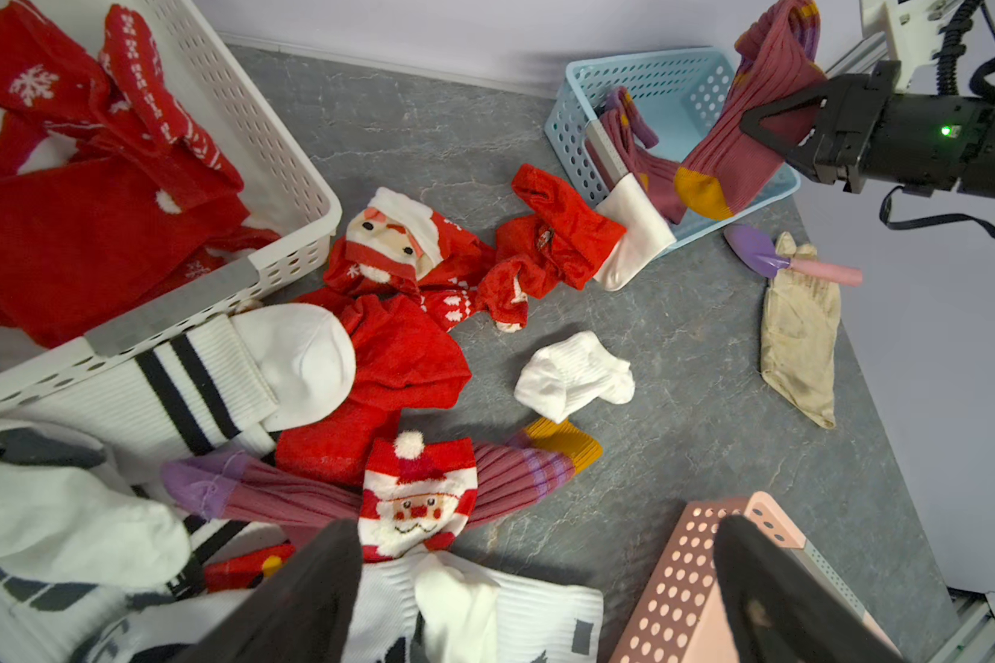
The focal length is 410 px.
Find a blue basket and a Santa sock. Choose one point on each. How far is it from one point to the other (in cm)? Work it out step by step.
Blue basket: at (678, 82), depth: about 56.7 cm
Santa sock: at (417, 478), depth: about 28.9 cm
Gap across the image: about 50.2 cm
Depth gap = 56.7 - 28.9 = 27.8 cm
Total distance = sqrt(gap across the image^2 + depth gap^2) = sqrt(50.2^2 + 27.8^2) = 57.4 cm
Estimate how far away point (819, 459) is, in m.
0.506
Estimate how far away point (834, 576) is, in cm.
34.8
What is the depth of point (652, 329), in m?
0.459
